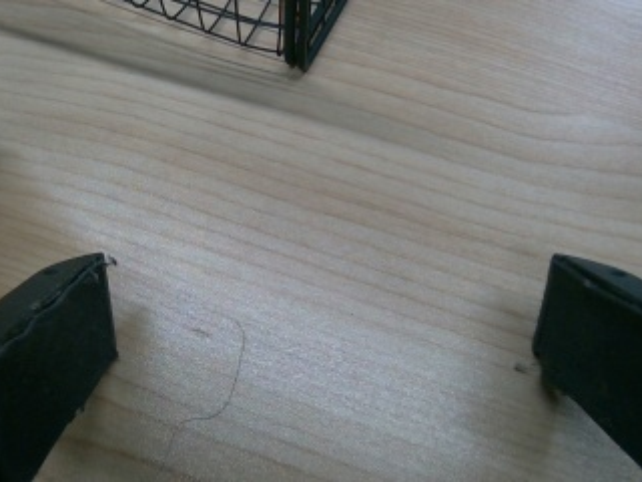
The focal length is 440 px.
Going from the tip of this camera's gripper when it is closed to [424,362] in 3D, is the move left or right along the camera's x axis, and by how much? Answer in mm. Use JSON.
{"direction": "right", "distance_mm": 23}

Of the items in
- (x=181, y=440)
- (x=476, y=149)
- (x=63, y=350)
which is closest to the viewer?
(x=63, y=350)

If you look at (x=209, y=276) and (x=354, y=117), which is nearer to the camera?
(x=209, y=276)

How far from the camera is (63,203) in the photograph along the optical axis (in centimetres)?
10.8

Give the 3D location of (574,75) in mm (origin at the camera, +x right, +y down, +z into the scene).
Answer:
(77, -51, 139)

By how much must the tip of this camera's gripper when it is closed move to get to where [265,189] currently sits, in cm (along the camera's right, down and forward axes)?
(-1.4, -2.0, 0.1)

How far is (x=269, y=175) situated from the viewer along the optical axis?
0.116m

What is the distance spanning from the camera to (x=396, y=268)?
0.106 meters

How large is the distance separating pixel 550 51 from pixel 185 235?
12.7 cm

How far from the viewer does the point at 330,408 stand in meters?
0.091

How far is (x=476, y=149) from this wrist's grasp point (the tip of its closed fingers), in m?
0.055

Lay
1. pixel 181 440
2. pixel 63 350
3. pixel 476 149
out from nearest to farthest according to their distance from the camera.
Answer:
pixel 63 350, pixel 181 440, pixel 476 149

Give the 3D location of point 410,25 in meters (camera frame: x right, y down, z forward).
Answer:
(0.029, -0.071, 0.146)

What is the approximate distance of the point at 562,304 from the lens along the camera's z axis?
0.264 feet

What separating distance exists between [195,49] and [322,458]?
122mm

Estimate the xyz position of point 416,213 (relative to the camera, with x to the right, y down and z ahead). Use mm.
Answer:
(24, -7, 113)

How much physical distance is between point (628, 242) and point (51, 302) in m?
0.127

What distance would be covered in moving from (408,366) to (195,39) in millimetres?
117

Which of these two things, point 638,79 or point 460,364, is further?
point 638,79

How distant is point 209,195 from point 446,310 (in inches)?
2.54

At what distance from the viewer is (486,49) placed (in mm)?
143

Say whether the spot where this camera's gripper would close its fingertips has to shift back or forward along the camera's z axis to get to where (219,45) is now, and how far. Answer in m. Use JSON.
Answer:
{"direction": "forward", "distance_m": 0.024}

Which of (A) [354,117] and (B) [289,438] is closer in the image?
(B) [289,438]

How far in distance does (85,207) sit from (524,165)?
0.384 ft

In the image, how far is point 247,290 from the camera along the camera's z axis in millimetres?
101

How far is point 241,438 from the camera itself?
8.7 centimetres

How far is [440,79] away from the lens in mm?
135
